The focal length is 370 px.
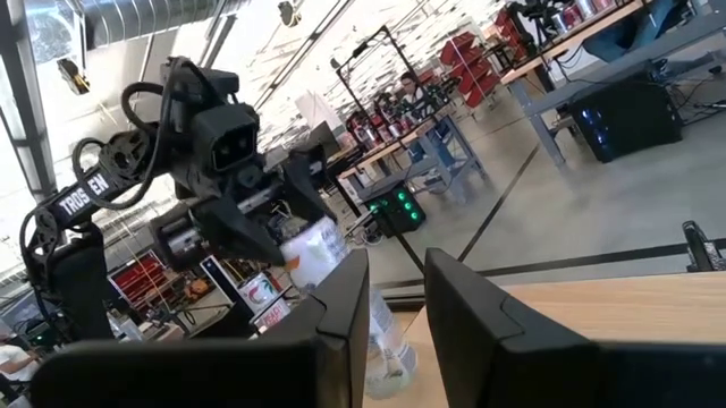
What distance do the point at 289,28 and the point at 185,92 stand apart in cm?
424.7

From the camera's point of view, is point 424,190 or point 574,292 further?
point 424,190

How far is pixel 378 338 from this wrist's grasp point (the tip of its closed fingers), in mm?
215

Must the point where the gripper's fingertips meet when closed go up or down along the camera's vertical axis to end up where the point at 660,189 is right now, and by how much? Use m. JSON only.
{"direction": "up", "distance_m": 0.101}

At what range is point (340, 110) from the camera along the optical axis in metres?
4.146

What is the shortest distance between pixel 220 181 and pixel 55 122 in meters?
4.362

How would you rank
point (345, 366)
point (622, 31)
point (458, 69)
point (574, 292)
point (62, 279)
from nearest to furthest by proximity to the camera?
point (345, 366)
point (574, 292)
point (62, 279)
point (622, 31)
point (458, 69)

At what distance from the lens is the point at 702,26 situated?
84.88 inches

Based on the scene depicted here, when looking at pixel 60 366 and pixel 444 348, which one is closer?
pixel 60 366

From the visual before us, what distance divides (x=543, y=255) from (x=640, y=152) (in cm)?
107.6

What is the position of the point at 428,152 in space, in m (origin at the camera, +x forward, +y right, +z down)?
(3.738, 0.654, -0.540)

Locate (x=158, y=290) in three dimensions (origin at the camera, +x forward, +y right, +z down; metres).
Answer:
(3.707, -2.063, 0.853)

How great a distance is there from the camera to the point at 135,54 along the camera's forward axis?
134.39 inches

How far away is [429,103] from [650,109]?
1785 mm

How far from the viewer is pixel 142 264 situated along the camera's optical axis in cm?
374.2

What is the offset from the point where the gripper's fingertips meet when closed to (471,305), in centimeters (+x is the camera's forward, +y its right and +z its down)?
(-3.8, 1.0, 0.1)

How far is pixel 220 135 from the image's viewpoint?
1.060ft

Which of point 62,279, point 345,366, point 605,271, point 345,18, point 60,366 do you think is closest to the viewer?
point 60,366

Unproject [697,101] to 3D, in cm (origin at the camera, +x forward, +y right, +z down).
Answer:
(239.3, 217.7, -68.3)

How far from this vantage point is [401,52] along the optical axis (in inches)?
149.60

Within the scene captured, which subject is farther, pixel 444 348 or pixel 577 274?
pixel 577 274

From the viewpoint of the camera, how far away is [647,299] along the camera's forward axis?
0.883ft

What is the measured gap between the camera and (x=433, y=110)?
3589 mm

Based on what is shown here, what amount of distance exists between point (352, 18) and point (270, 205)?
13.750ft

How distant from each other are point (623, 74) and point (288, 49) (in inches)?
130.45

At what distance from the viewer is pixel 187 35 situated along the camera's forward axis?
3596 mm

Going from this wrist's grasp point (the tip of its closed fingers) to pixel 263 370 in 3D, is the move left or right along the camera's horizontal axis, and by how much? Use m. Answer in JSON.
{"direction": "left", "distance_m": 0.020}
